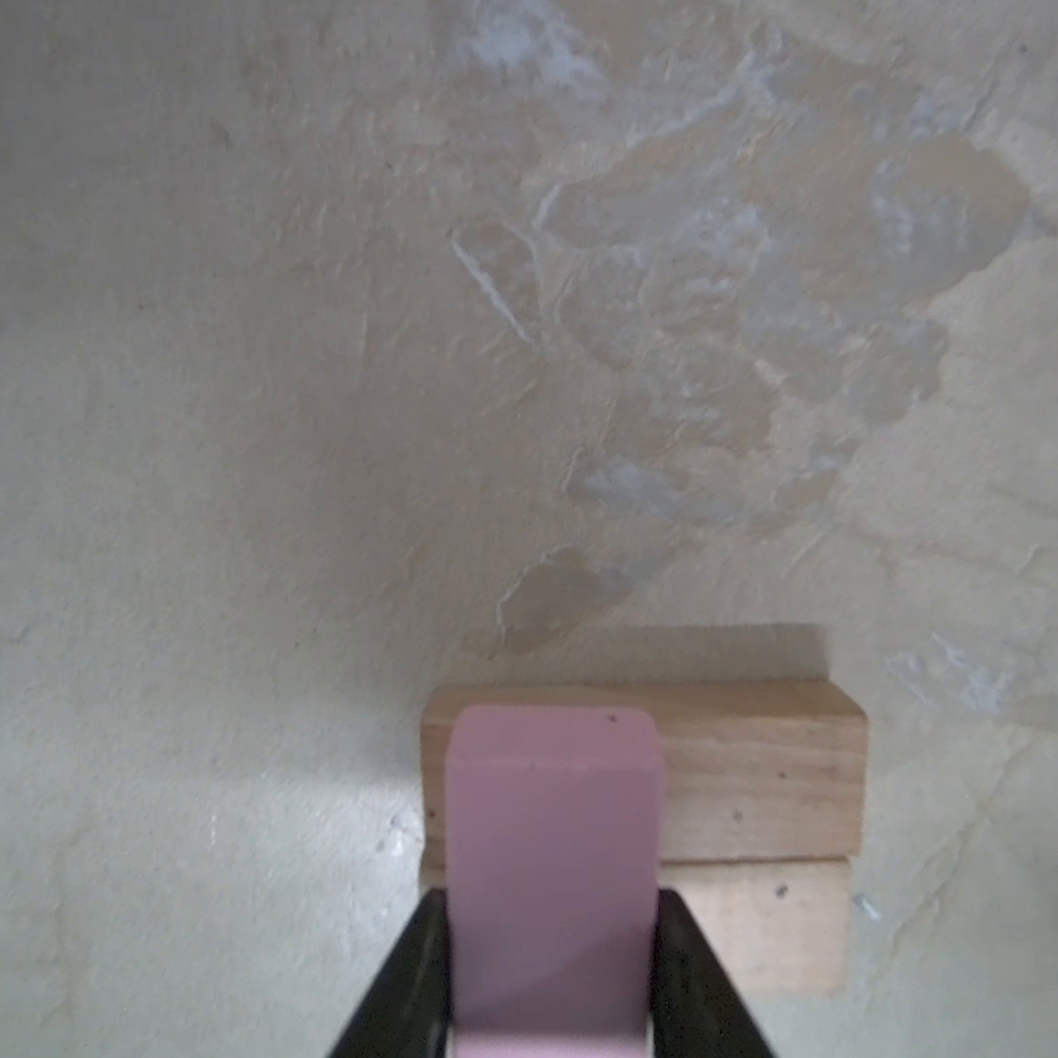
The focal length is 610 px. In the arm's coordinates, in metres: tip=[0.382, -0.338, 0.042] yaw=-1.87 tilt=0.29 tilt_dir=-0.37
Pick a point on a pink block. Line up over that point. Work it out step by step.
Pink block: at (554, 774)
Going straight down, the gripper lands at: (548, 873)
Error right in the image ≈ 0.000 m
Error up in the image ≈ 0.021 m
Image right, in the arm's axes = (cos(yaw), sin(yaw)) = (cos(-1.87), sin(-1.87)) = (-0.295, -0.956)
Image up, in the arm's axes = (-sin(yaw), cos(yaw)) = (0.956, -0.295)
Move = error right * image right + error up * image up = 0.000 * (-0.295, -0.956) + 0.021 * (0.956, -0.295) = (0.020, -0.006) m
Goal = tip + move = (0.382, -0.338) + (0.020, -0.006) = (0.402, -0.344) m
Distance to move = sqrt(0.020^2 + (-0.006)^2) = 0.021 m
Already lined up (within 0.02 m)? 0.021 >= 0.02, so no
